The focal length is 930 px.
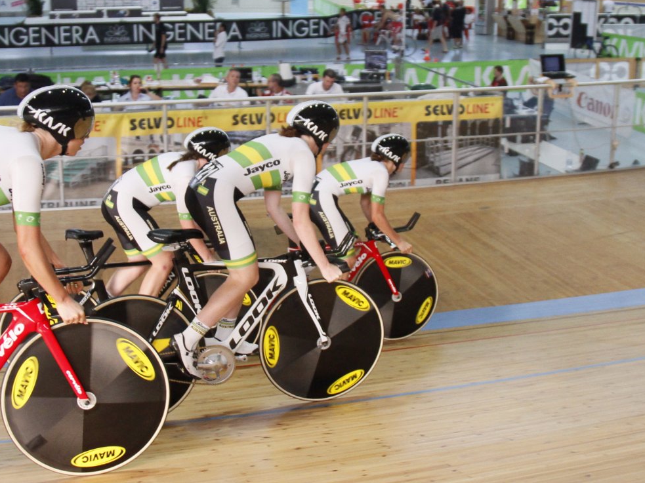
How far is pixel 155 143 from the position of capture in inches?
334

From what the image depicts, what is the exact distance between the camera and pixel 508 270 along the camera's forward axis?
669cm

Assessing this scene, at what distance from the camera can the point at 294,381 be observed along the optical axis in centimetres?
413

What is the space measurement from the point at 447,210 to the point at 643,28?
1524cm

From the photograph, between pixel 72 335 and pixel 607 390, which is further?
pixel 607 390

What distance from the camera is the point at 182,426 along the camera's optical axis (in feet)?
12.9

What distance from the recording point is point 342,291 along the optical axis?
165 inches

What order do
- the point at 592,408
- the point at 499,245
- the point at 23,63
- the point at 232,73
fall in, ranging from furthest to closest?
the point at 23,63 > the point at 232,73 > the point at 499,245 > the point at 592,408

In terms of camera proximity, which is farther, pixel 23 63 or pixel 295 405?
pixel 23 63

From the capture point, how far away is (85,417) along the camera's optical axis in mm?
3336

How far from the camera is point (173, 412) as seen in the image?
4.07 m

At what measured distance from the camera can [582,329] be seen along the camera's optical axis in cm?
541

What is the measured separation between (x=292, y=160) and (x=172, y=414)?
3.98 ft

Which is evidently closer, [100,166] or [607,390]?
[607,390]

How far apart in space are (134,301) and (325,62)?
1694cm

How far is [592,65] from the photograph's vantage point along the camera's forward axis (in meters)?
15.7

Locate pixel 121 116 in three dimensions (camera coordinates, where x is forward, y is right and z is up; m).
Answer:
(8.34, -1.82, 1.13)

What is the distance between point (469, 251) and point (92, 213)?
3240 millimetres

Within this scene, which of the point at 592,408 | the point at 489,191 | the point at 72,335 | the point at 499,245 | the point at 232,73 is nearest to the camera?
the point at 72,335

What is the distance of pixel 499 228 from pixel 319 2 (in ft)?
65.7

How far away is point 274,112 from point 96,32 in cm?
1416

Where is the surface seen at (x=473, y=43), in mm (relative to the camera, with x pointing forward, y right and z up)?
(24982, 4093, 5375)

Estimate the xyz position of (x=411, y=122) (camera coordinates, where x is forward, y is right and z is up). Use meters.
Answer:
(9.04, 0.87, 1.16)
